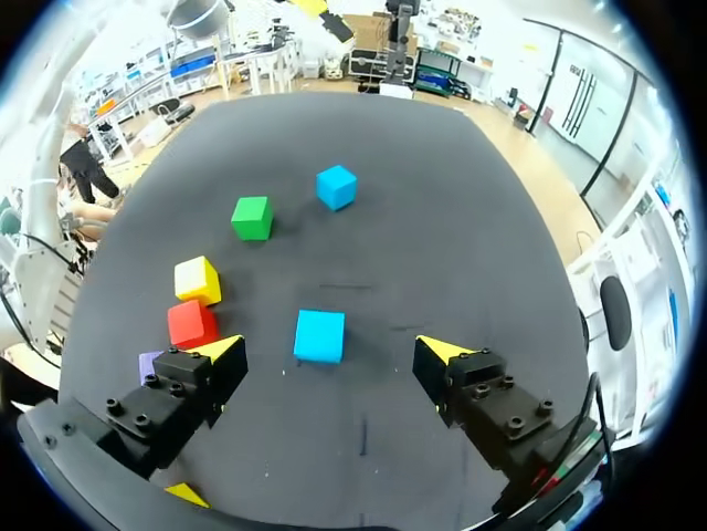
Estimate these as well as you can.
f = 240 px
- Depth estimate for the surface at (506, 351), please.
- Around 160 millimetres.
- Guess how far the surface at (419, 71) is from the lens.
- Around 2554 millimetres.
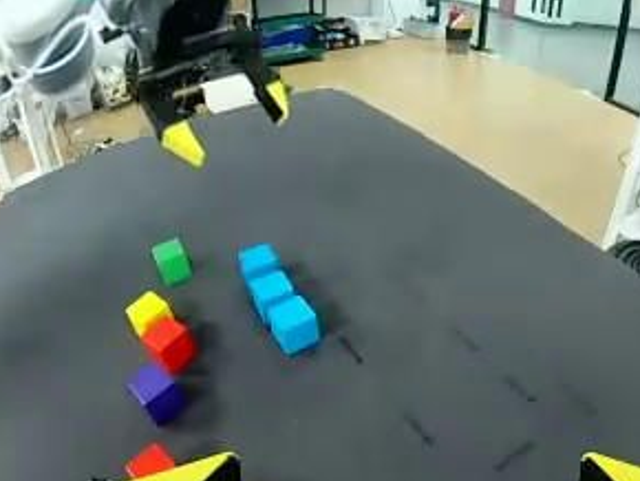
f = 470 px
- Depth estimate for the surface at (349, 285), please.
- Around 430 millimetres.
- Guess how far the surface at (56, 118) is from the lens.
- Around 3342 millimetres.
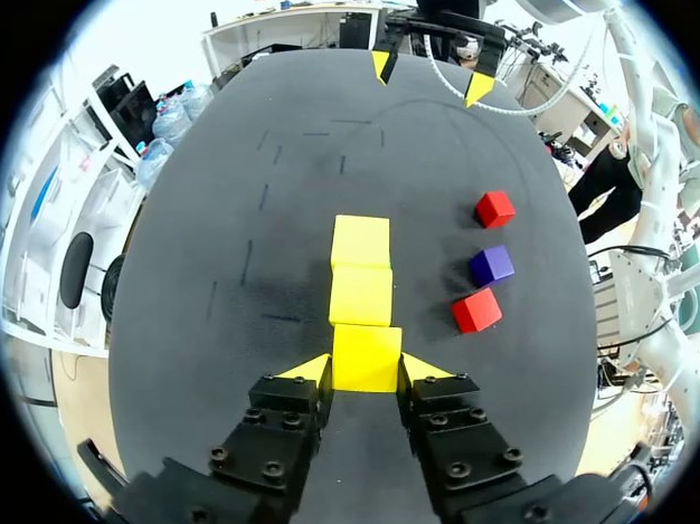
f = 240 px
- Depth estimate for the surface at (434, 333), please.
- Around 195 millimetres.
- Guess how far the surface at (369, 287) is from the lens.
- Around 114 millimetres.
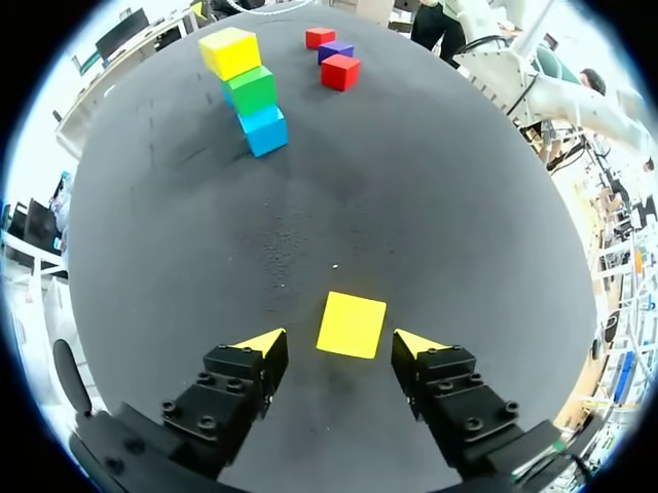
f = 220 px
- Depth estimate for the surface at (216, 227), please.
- Around 139 millimetres.
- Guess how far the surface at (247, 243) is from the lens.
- Around 138 millimetres.
